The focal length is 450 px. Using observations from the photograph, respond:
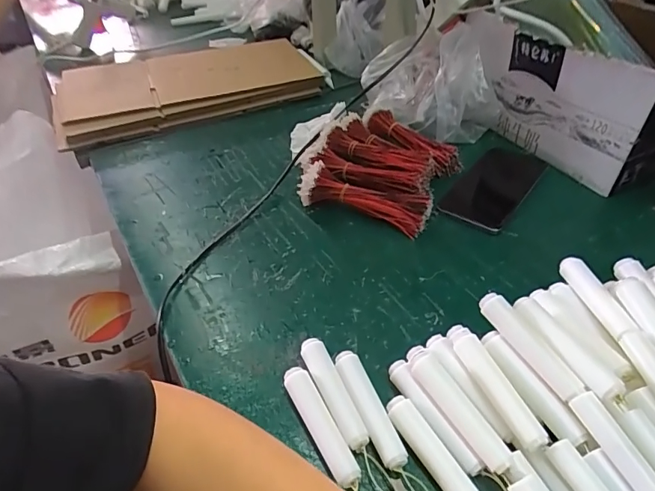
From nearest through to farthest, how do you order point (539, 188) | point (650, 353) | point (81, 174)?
point (650, 353)
point (539, 188)
point (81, 174)

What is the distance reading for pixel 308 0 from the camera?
80.1cm

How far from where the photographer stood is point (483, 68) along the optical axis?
21.27 inches

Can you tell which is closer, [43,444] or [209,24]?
[43,444]

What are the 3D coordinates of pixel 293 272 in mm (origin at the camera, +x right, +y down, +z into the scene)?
(-34, 27, 440)

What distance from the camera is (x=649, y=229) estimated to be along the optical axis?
1.541 feet

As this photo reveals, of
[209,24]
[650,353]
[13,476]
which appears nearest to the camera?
[13,476]

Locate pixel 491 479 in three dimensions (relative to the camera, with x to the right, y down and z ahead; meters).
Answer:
(0.104, 0.149, 0.284)

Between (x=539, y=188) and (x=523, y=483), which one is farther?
(x=539, y=188)

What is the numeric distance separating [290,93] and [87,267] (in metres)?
0.38

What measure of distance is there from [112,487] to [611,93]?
0.53 metres

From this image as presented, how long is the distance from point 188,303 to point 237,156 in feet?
0.86

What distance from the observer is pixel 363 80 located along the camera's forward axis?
1.941 feet

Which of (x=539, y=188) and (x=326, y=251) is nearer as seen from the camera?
(x=326, y=251)

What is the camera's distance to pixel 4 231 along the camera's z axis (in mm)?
728

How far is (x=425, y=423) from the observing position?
12.13 inches

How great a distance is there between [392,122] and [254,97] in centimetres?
22.2

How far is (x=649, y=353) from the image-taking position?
29.7 cm

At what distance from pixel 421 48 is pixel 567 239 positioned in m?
0.28

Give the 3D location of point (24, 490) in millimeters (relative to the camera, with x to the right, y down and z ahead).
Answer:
(-132, 107, 191)

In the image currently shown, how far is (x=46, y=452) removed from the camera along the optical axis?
0.656 ft

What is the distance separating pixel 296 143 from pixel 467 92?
0.22m

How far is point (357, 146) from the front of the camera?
0.54 m
